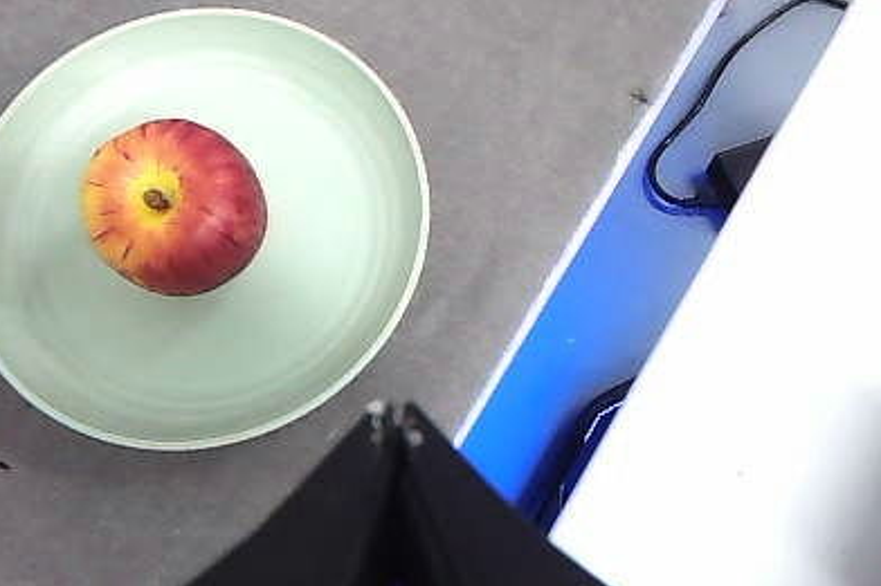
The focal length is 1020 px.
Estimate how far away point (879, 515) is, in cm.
40.1
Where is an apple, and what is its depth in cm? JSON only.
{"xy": [176, 209], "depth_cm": 38.9}
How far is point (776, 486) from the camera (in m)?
0.41
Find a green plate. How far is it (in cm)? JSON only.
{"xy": [135, 367], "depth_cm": 43.1}
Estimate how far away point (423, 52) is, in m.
0.48
